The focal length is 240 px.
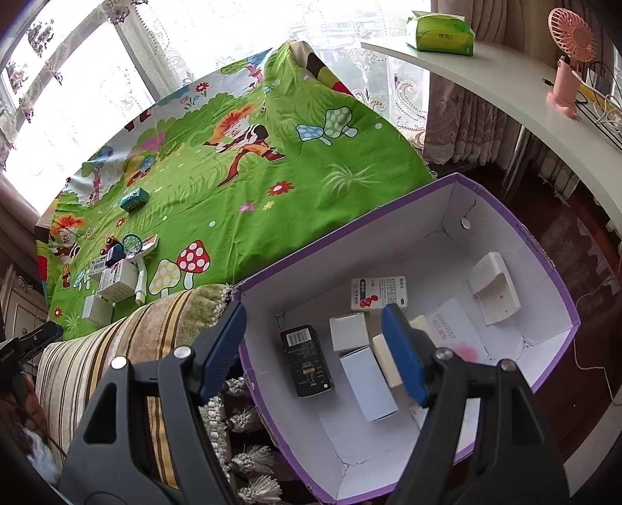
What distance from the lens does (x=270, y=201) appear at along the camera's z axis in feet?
0.981

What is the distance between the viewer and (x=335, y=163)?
0.290m

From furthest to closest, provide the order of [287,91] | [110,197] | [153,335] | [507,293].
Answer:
[110,197] > [287,91] > [507,293] > [153,335]

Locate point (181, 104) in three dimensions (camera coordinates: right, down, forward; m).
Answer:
(-0.380, -0.393, 0.524)

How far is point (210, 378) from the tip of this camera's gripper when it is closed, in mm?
73

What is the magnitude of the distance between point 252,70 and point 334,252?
0.577m

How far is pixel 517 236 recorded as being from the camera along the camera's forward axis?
197mm

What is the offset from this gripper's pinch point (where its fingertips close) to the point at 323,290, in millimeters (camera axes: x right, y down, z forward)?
(11, 27, 180)

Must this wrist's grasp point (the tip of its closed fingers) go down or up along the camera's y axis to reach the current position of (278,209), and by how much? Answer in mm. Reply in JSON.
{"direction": "up", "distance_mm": 76}

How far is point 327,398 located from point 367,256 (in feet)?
0.608

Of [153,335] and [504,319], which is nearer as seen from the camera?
[153,335]

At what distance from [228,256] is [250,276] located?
0.173 feet

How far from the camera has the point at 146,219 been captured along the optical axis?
369mm

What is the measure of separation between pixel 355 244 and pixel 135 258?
32.1 centimetres

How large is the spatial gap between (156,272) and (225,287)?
0.451ft

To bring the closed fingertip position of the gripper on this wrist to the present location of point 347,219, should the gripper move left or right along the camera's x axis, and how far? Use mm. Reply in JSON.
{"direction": "right", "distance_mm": 34}

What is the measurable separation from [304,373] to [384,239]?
185mm

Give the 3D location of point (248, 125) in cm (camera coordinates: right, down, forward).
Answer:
(-13.9, -24.6, 45.1)

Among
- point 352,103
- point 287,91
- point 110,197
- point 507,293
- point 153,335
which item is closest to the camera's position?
point 153,335

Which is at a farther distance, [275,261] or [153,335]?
[275,261]

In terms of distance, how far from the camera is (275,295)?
271 mm

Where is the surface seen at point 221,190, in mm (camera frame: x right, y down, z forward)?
(-146, -79, 347)

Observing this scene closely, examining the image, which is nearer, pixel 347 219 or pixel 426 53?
pixel 347 219

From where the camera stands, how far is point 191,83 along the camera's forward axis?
0.523m

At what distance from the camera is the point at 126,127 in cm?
50.9

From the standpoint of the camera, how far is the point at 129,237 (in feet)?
0.897

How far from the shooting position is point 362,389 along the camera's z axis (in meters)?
0.212
